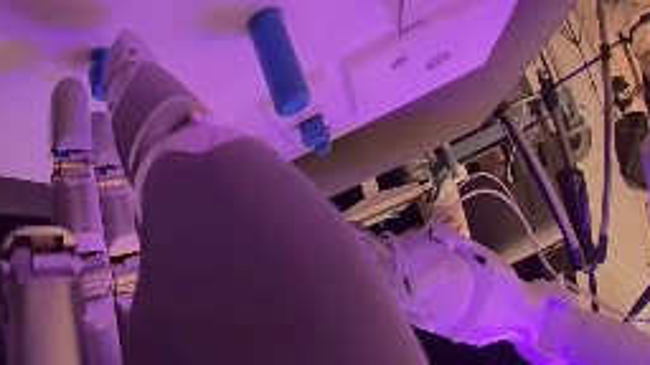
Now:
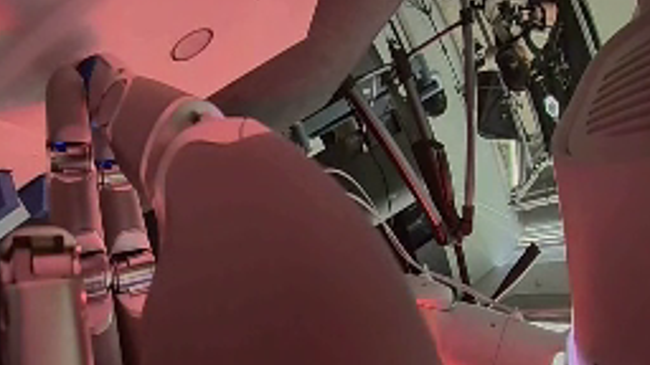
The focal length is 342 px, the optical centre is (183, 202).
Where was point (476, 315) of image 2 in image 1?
[598, 321]
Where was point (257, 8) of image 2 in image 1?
[467, 46]
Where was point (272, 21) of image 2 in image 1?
[471, 53]
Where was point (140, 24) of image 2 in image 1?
[424, 49]
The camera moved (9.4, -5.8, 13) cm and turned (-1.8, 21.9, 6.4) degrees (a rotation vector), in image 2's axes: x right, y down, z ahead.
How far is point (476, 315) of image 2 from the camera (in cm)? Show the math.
In image 1: (598, 321)
Lens distortion: too large to triangulate
Estimated depth ≈ 37.1 cm
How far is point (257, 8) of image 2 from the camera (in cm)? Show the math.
In image 1: (467, 46)
Lens distortion: too large to triangulate
Estimated depth ≈ 16.3 cm
